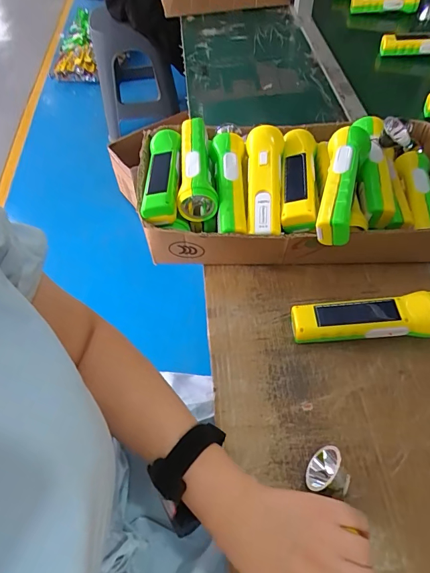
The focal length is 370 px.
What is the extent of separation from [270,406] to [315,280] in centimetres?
18.1

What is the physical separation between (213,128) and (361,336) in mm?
367

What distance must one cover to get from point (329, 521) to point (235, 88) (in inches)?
31.21

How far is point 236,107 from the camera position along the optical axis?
2.487 feet

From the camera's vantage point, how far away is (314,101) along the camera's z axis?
2.395 feet

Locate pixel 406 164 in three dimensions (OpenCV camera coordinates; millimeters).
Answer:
(280, -178, 546)

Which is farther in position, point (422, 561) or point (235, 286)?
point (235, 286)

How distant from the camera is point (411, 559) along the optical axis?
329 mm

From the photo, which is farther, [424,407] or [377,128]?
[377,128]

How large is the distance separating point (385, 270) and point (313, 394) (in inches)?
8.18

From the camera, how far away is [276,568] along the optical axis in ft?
0.91

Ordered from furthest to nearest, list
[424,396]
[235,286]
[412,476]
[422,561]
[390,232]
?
[235,286], [390,232], [424,396], [412,476], [422,561]

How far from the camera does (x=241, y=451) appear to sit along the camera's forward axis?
0.38 metres

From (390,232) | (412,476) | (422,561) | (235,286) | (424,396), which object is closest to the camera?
(422,561)

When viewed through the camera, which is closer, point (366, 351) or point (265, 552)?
point (265, 552)

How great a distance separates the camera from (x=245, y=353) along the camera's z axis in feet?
1.45

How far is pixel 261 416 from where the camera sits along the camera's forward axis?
0.40 meters

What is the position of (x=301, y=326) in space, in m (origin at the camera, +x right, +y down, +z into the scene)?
(0.099, 0.047, 0.431)

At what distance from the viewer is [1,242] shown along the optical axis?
220 mm

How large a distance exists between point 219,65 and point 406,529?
87.7 cm

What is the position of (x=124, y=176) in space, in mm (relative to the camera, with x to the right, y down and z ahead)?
(-346, -420, 1429)

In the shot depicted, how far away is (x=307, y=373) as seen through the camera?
0.43m

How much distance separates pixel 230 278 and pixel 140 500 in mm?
288
